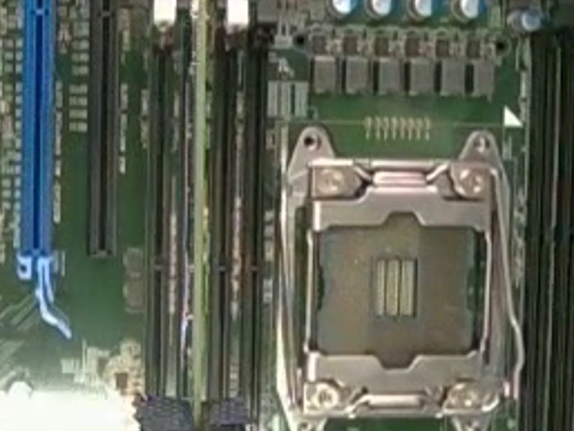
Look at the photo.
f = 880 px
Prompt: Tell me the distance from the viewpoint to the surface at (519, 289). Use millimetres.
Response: 306 mm

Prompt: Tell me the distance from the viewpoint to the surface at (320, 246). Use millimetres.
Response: 289 mm

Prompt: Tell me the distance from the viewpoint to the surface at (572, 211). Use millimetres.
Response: 304 mm

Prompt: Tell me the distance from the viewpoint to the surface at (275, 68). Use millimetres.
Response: 283 mm

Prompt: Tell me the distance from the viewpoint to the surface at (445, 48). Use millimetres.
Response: 293 mm

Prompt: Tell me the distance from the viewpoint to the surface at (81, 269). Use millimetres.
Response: 278 mm

